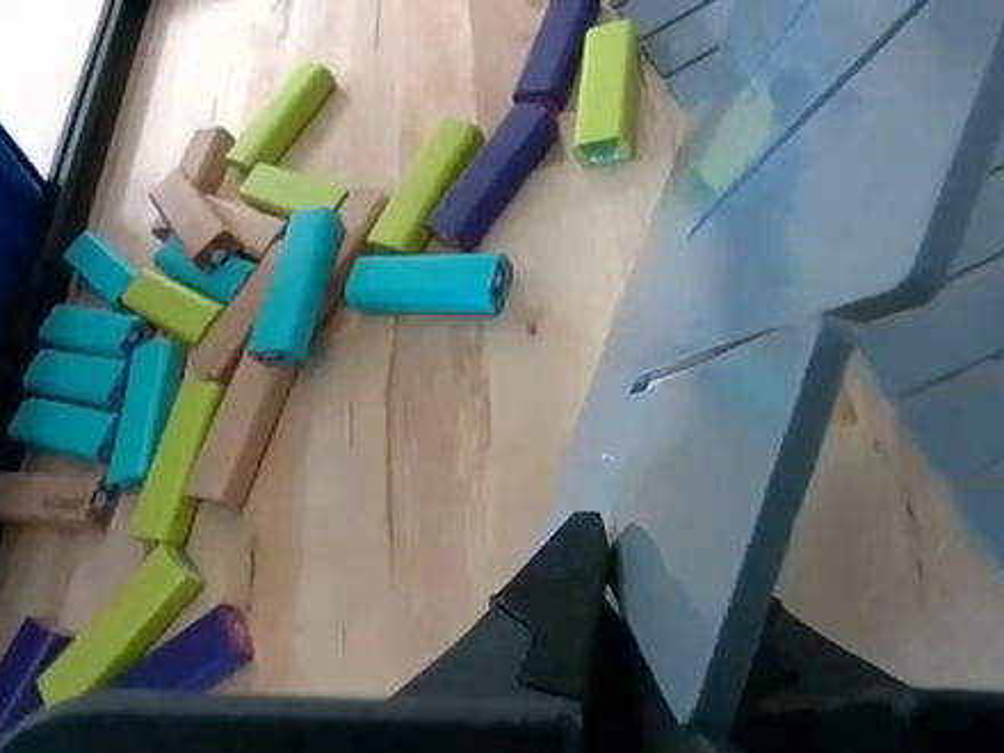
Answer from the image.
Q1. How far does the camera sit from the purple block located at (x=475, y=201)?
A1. Maybe 33.5 cm.

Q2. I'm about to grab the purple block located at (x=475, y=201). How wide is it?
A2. Something like 2.6 cm.

